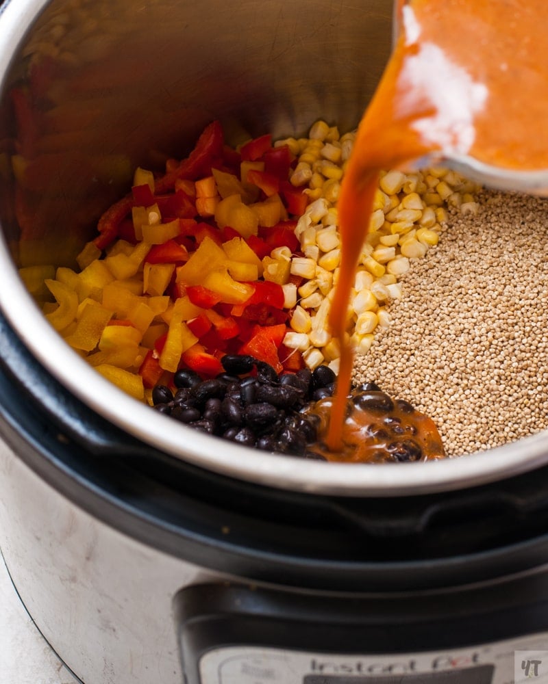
For this image, determine the depth of the black bean seen at 279,395. In centimeters, please. A rough figure will do. Write numbers in words. -> thirty-five centimetres
what depth is the point at 156,262 at
In centimeters, please. A rough figure will do. Write numbers in words. -> thirty-nine centimetres
need distance the diced red bell pepper seen at 196,159 to the black bean seen at 279,395
In centimeters, please. A rough figure will do. Write numbers in words. -> ten centimetres
distance camera the diced red bell pepper seen at 196,159
In centimeters, please. A rough figure will do. Write numbers in words. -> forty centimetres
How much distance separates the camera from the diced yellow bell pepper seen at 176,338 (centimeters)? A rough figure will do. Write numbers in words. -> thirty-seven centimetres
Depth reading at the point at 501,226 (centimeters)? A rough figure will do. Write numbers in words. -> forty centimetres
